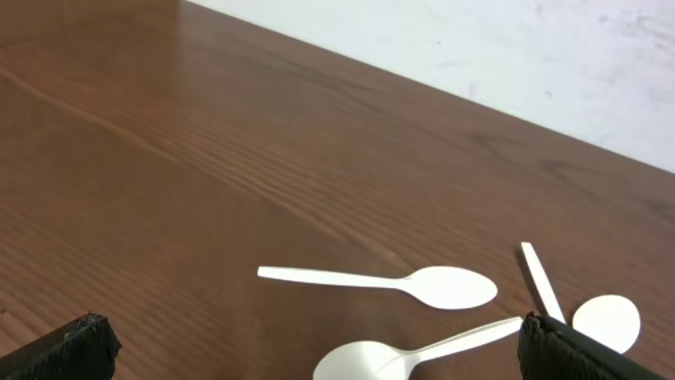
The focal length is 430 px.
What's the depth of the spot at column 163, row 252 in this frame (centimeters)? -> approximately 29.8 cm
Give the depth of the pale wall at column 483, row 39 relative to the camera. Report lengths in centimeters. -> approximately 55.3 cm
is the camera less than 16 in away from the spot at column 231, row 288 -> yep
